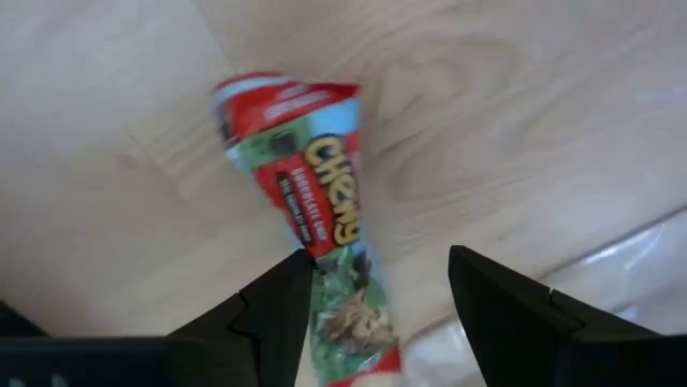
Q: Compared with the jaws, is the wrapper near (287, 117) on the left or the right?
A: Looks like left.
